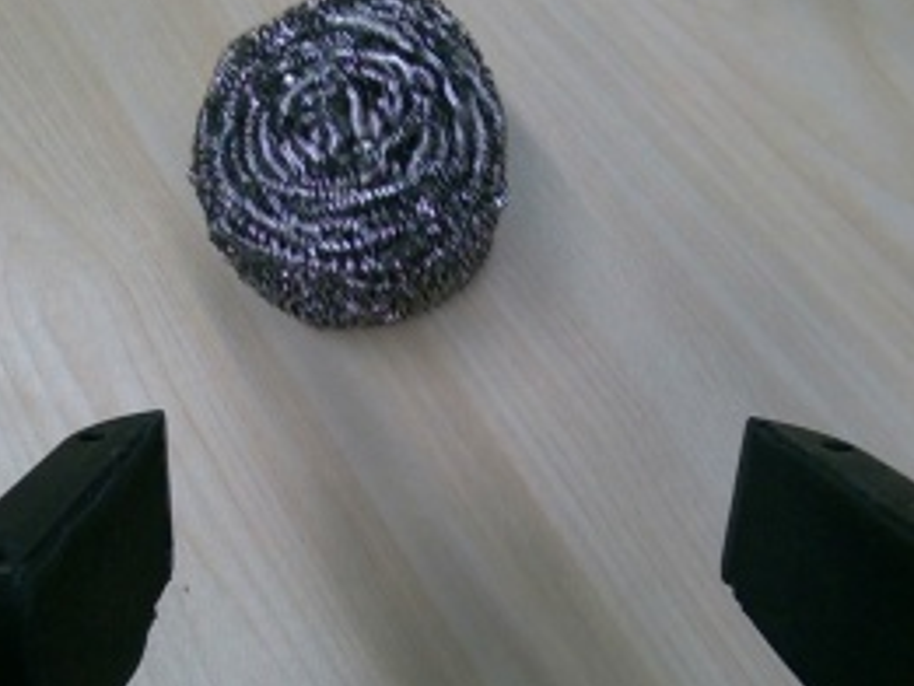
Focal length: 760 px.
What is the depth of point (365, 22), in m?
0.131
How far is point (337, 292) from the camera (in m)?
0.134
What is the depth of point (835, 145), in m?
0.158
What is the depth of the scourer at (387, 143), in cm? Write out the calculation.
Physical span ~ 5.5 cm
Edges: (211, 231), (496, 89)
Apparent span = sqrt((496 - 211)**2 + (231 - 89)**2) = 318 px
Depth = focal length * physical span / apparent span = 760 * 5.5 / 318 = 13.1 cm
